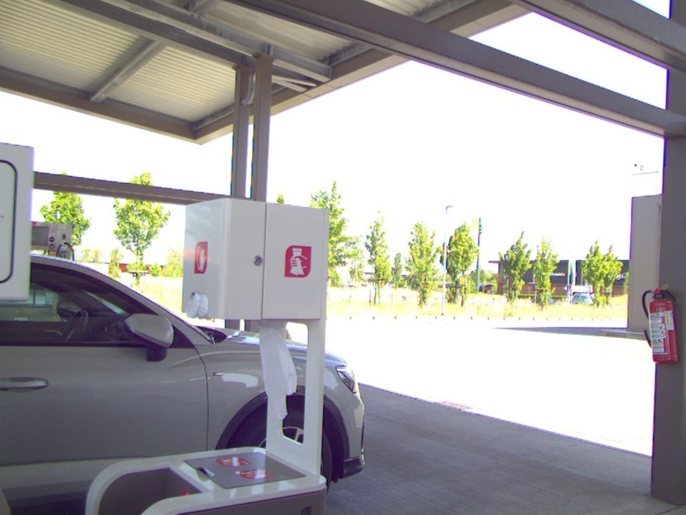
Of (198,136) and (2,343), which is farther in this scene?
(198,136)

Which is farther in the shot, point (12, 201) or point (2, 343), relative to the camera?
point (2, 343)

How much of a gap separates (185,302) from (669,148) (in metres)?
3.83

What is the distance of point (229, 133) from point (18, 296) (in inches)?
351

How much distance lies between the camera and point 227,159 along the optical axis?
32.9 feet

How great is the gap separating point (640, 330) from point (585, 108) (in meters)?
1.56

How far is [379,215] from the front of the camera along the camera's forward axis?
3693 centimetres

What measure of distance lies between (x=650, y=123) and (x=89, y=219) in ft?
89.5

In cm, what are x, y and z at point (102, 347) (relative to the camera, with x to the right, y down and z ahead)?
(-117, 42, 296)

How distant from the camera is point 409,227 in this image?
112ft

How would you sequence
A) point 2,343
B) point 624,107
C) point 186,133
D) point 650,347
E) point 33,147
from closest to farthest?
point 33,147, point 2,343, point 624,107, point 650,347, point 186,133

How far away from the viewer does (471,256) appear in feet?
131

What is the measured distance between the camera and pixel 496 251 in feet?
158

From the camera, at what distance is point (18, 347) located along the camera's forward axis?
109 inches

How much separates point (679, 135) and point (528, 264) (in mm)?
40293

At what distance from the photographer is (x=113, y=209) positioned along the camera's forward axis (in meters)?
23.5

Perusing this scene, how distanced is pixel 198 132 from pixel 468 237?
1058 inches

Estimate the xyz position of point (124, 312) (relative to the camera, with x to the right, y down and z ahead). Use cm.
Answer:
(-110, 26, 305)

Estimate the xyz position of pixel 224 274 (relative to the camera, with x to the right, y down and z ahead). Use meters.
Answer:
(-0.37, 0.05, 1.89)

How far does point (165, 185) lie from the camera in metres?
8.63

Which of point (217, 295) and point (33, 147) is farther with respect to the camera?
point (217, 295)

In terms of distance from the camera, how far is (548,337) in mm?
15347

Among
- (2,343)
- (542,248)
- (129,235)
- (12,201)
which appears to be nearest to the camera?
(12,201)
